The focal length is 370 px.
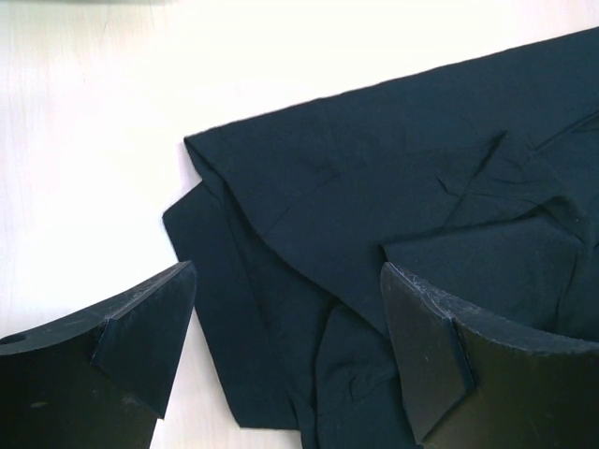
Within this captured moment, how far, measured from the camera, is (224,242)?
0.242 m

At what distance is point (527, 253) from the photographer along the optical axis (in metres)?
0.284

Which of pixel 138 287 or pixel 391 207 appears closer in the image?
pixel 138 287

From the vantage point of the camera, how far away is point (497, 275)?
0.273 m

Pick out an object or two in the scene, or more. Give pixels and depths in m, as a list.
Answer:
- black cloth (374, 196): 0.272 m

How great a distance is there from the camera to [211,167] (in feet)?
0.815

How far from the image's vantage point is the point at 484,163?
29.5cm

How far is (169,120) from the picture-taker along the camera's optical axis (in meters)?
0.256

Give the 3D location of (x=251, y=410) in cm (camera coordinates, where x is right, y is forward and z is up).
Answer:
(-3.3, 23.4, -11.6)

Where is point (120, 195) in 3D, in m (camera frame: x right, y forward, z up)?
(-0.121, 0.242, 0.023)

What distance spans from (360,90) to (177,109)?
0.140 metres

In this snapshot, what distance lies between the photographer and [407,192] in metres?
0.277

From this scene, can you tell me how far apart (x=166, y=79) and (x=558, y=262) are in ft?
1.109

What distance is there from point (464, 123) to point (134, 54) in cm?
26.0

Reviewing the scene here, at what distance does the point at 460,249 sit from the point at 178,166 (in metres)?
0.211

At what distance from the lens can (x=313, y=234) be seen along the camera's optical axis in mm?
255

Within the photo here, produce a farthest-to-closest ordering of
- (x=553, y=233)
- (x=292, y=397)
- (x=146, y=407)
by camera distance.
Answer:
(x=553, y=233) → (x=292, y=397) → (x=146, y=407)

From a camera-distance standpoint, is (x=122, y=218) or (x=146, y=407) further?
(x=122, y=218)
